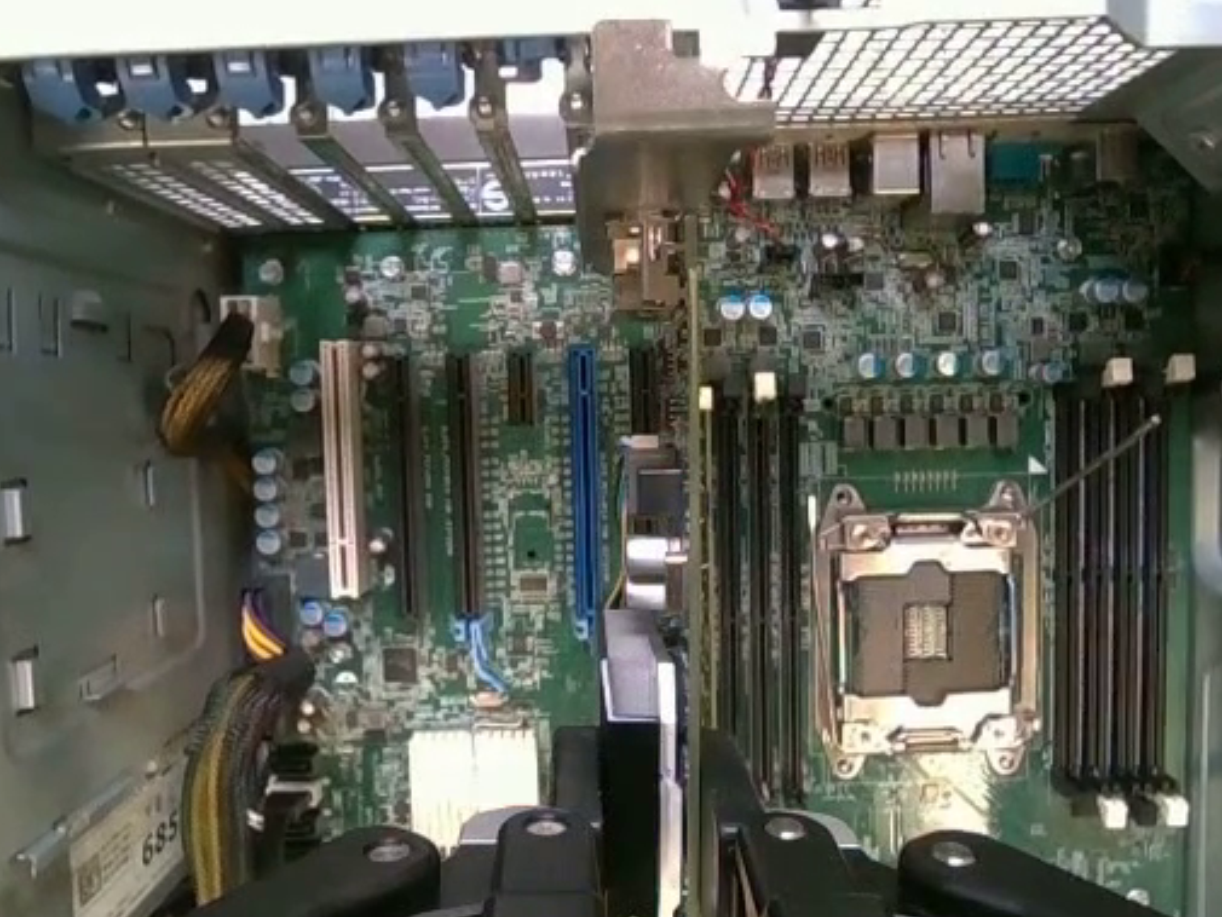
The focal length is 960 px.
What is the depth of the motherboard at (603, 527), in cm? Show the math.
Actual span ≈ 31.9 cm
Endpoints: (252, 527), (1189, 527)
Span in the image = 1189 - 252 = 937 px
Distance = focal length × actual span / span in the image = 960 × 31.9 / 937 = 32.7 cm
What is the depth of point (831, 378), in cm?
32.1
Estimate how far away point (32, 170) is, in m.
0.218
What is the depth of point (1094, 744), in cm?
32.5
